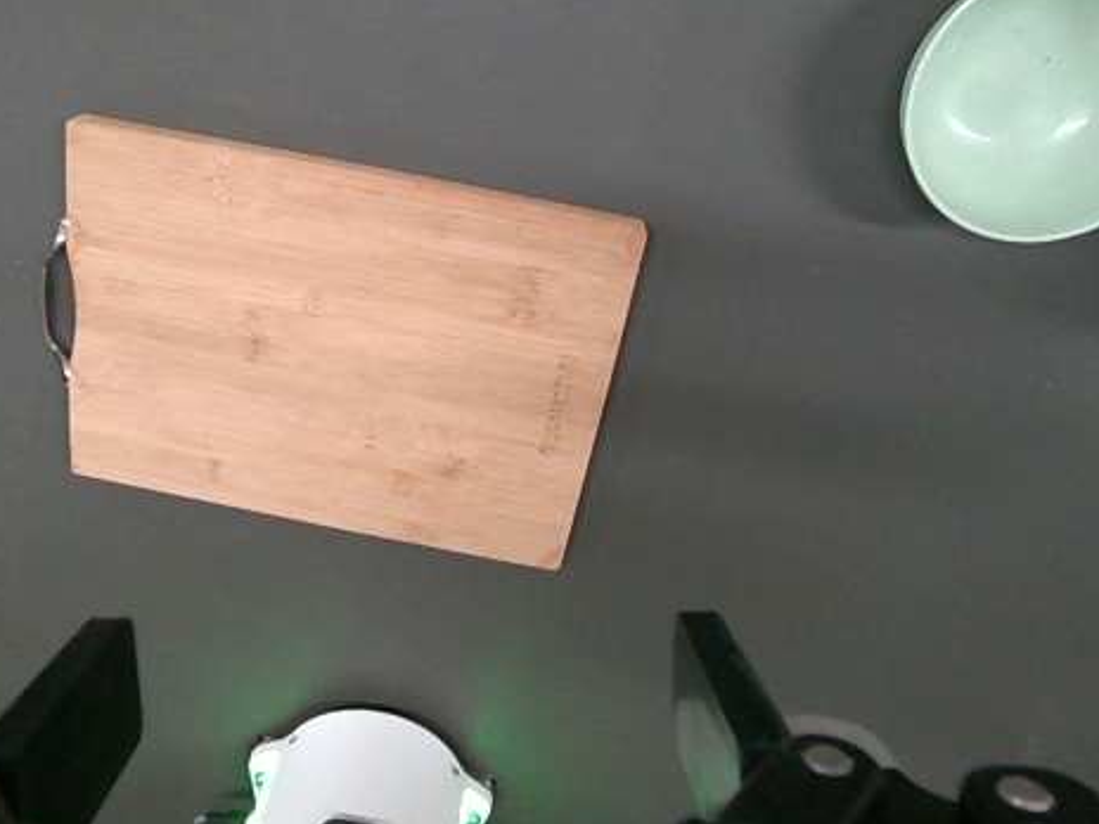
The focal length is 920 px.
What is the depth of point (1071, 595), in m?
0.58
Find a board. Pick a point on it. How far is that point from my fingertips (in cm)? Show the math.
Where the fingertips would meet: pixel (409, 674), depth: about 16.4 cm
Board: pixel (325, 342), depth: about 55.2 cm
Forward = object depth - fingertip depth = 55.2 - 16.4 = 38.8 cm
Right of the fingertips: about -7.4 cm
Down from the fingertips: about -5.3 cm
Distance = sqrt(forward^2 + right^2 + down^2) = sqrt(38.8^2 + (-7.4)^2 + (-5.3)^2) = 39.9 cm
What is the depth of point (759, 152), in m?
0.50
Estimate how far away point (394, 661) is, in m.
0.66
